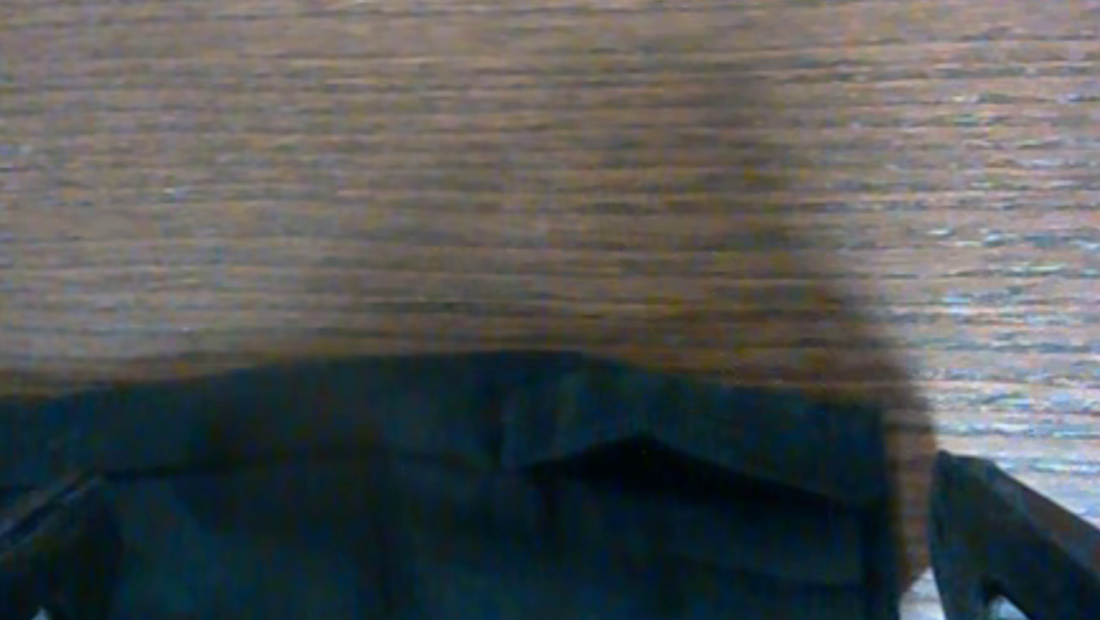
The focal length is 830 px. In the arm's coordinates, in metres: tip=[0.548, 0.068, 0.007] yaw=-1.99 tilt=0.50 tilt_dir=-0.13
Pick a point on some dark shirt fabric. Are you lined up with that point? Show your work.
Dark shirt fabric: pixel (504, 509)
Going straight down, the gripper lands at: (503, 491)
Gap right in the picture ≈ 0.000 m
Gap up in the picture ≈ -0.002 m
Picture right, in the arm's axes = (cos(yaw), sin(yaw)) = (cos(-1.99), sin(-1.99)) = (-0.407, -0.913)
Picture up, in the arm's axes = (-sin(yaw), cos(yaw)) = (0.913, -0.407)
Move = gap right * picture right + gap up * picture up = 0.000 * (-0.407, -0.913) + (-0.002) * (0.913, -0.407) = (-0.002, 0.001) m
Goal = tip + move = (0.548, 0.068) + (-0.002, 0.001) = (0.546, 0.069) m
Distance to move = sqrt((-0.002)^2 + 0.001^2) = 0.002 m
Lined up (within 0.02 m)? 0.002 < 0.02, so yes
